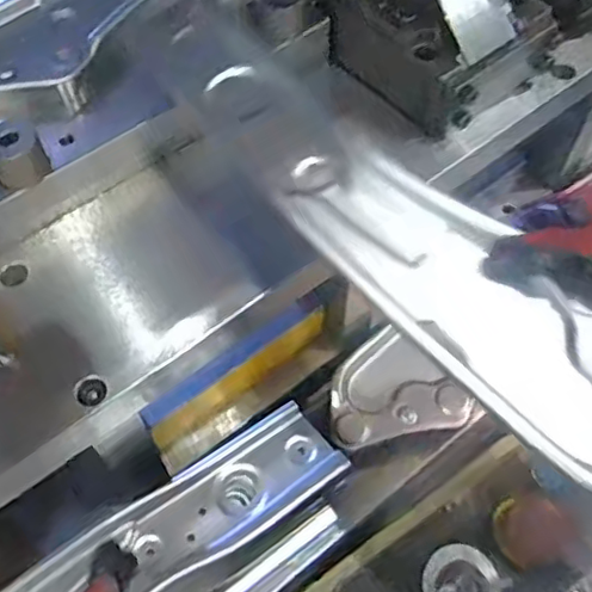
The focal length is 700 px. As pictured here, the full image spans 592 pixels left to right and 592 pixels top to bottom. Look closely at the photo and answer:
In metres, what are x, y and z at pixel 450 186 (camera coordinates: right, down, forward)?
(0.179, -0.128, 0.823)

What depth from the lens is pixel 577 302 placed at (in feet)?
1.347

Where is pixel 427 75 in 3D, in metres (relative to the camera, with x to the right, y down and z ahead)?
(0.105, -0.177, 0.558)

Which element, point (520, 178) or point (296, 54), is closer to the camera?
point (296, 54)

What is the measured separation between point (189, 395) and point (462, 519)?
278 millimetres

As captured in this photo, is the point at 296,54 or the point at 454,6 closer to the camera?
the point at 454,6

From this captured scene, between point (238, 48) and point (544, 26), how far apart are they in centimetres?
26.9

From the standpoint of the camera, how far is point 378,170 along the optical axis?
17.42 inches

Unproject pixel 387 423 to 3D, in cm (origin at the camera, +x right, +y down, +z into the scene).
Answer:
(8.2, 11.5, 65.6)

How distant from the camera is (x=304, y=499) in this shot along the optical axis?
567 mm

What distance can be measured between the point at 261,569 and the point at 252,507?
0.102 meters

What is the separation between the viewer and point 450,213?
16.94 inches

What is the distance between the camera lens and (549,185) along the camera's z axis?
819 mm

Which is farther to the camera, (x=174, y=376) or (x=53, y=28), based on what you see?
(x=174, y=376)

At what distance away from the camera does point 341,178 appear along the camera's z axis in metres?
0.453

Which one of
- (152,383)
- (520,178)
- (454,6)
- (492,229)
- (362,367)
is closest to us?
(492,229)

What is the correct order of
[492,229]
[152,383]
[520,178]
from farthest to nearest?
[520,178] → [152,383] → [492,229]

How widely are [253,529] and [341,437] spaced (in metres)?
0.139

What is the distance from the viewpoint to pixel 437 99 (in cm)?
56.5

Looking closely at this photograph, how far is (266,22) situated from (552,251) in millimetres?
319

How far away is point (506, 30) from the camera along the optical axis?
578 mm

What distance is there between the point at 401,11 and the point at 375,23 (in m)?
0.023

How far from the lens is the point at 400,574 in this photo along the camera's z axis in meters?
0.654
